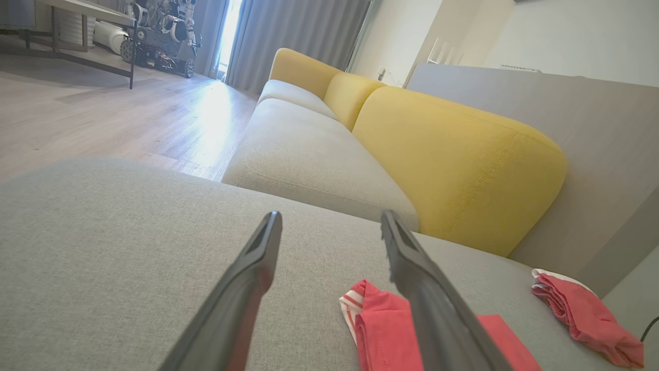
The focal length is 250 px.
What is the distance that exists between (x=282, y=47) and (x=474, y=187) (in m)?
3.367

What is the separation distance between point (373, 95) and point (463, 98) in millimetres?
496

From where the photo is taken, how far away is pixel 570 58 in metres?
1.033

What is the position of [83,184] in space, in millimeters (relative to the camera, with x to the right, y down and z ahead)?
(-311, -16, 306)

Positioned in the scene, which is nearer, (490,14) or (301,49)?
(490,14)

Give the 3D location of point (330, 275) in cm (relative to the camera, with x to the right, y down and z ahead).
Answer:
(0.2, 9.5, 30.6)

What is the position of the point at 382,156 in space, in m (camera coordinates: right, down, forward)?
(0.247, -0.185, 1.166)

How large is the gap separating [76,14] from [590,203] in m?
3.563

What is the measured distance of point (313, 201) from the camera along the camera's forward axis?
2.071ft

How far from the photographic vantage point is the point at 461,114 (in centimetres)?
81.7

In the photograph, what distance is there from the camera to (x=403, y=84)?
1.844 meters

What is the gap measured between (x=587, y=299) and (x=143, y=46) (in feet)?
11.616

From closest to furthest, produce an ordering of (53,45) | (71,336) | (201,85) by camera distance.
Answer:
(71,336) < (53,45) < (201,85)

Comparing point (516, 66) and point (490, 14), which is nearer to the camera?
point (516, 66)

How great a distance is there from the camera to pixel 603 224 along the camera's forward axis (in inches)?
24.61

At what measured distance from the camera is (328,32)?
3.264 metres

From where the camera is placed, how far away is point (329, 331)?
0.241 m

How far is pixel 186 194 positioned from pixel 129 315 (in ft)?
0.657

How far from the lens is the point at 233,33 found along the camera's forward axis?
310.4 centimetres

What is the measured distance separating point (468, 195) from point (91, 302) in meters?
0.760

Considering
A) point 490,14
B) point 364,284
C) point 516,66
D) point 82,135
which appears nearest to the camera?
point 364,284

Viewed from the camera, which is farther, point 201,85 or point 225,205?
point 201,85

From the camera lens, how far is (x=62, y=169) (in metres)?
0.323
